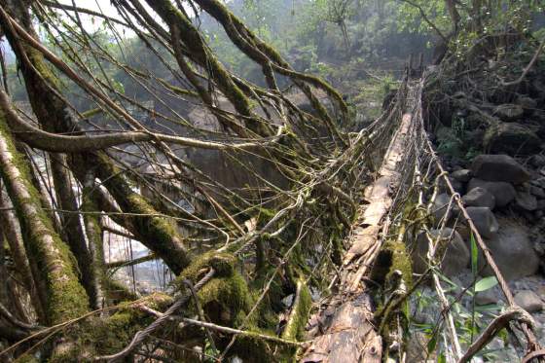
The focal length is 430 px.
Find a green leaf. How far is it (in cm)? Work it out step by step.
Pixel: (474, 255)
Opposite edges: (472, 233), (474, 275)
Span in pixels = sqrt((474 - 472)**2 + (275 - 233)**2) = 42 px
Actual span ~ 18.9 cm
Depth = focal length * actual span / span in pixels = 430 * 18.9 / 42 = 193.5 cm
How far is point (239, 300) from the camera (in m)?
1.964
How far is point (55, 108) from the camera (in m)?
2.349
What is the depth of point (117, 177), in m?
2.353
